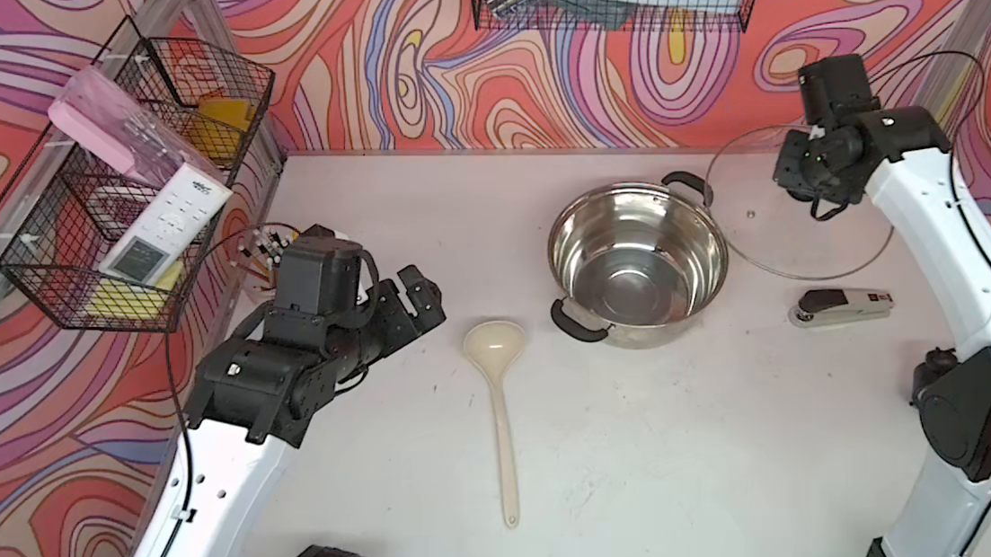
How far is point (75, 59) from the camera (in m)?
0.750
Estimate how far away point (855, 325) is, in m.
0.995
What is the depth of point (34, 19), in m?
0.702
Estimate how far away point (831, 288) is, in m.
0.966
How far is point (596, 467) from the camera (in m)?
0.865
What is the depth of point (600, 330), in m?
0.861
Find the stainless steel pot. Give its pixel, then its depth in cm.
(635, 264), 106.8 cm
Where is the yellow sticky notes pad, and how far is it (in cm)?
(107, 300), 73.7 cm
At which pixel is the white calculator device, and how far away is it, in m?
(163, 235), 0.701 m
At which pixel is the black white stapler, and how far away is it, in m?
(815, 307), 0.969 m
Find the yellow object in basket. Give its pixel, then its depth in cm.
(221, 122), 79.1 cm
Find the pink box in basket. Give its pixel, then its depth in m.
(110, 119), 0.721 m
